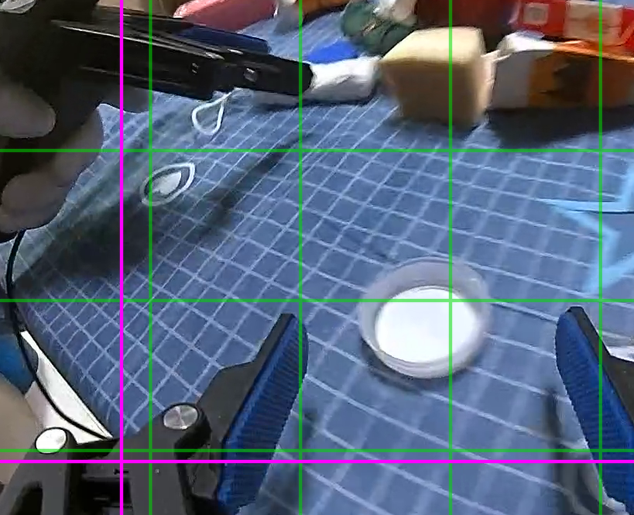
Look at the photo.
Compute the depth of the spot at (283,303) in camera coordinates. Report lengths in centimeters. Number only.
17.5

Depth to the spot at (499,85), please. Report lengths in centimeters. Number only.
19.7

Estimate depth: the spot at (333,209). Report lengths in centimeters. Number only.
20.3

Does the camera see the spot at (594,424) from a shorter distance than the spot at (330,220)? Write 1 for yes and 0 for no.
1

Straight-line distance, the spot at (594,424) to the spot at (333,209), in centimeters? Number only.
14.2

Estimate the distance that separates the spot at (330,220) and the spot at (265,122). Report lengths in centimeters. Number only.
10.5

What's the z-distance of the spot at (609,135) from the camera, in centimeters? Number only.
17.9

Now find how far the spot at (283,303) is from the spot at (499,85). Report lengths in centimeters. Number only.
13.7

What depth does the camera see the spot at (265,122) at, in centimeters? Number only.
27.3

